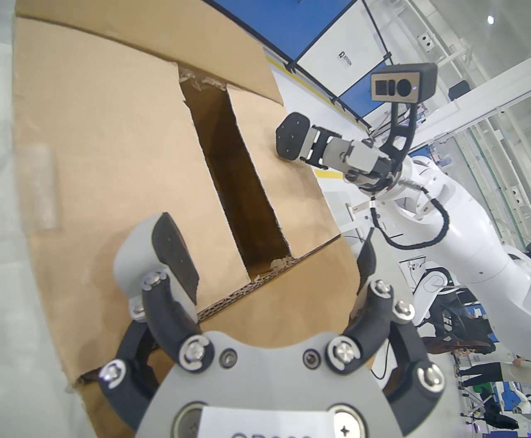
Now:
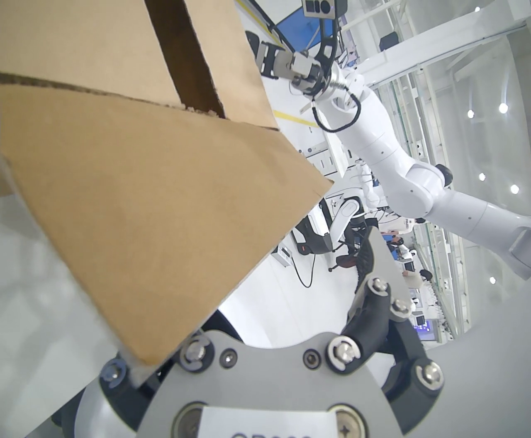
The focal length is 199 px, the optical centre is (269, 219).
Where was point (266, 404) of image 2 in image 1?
on the gripper
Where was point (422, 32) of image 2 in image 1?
[495, 76]
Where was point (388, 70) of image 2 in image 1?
[463, 118]
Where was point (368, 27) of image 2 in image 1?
hidden
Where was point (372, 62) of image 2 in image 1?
[443, 112]
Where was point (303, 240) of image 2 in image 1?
hidden
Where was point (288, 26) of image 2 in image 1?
[349, 95]
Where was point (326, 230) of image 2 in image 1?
hidden
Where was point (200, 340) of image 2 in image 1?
on the gripper
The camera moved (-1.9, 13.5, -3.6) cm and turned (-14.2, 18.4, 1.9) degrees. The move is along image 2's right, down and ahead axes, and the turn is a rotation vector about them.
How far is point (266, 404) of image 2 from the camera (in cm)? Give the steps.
Match in image 1: it moves with the camera, so can't triangulate
Depth ≈ 5.0 cm
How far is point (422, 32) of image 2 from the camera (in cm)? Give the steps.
Match in image 1: (495, 76)
Lens distortion: too large to triangulate
Depth ≈ 415.3 cm
